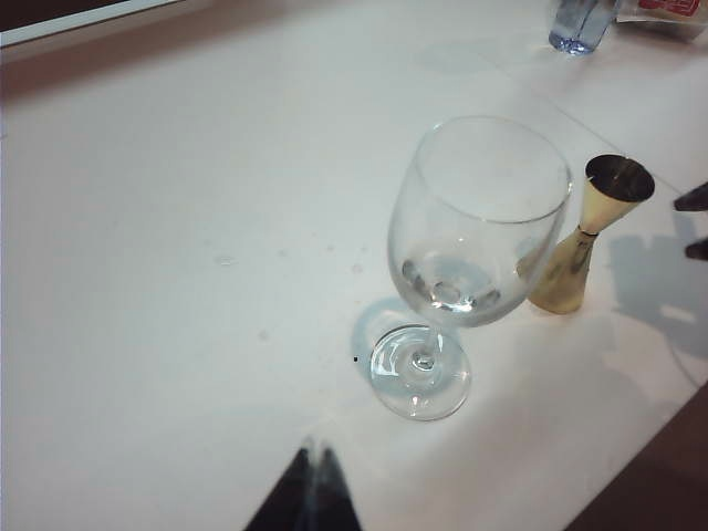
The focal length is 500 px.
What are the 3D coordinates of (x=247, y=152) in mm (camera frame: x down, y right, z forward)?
(-113, -114, 494)

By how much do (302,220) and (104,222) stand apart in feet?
0.548

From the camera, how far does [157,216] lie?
439 mm

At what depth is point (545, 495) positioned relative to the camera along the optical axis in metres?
0.323

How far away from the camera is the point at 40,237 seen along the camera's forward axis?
0.417 metres

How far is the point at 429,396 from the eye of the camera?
0.354 meters

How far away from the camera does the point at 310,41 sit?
0.617 metres

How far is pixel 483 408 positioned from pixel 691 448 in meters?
0.144

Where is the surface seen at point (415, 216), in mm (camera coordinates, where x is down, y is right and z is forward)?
(-23, 24, 231)

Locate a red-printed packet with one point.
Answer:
(669, 10)

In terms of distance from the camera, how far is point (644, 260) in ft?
1.458

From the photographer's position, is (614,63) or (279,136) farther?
(614,63)

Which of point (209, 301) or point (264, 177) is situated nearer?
point (209, 301)

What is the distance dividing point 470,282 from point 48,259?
34.5 cm

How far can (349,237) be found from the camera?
17.29 inches

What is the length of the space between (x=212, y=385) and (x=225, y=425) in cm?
3.1

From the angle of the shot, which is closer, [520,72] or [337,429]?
[337,429]

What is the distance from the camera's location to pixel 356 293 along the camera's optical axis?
405 mm
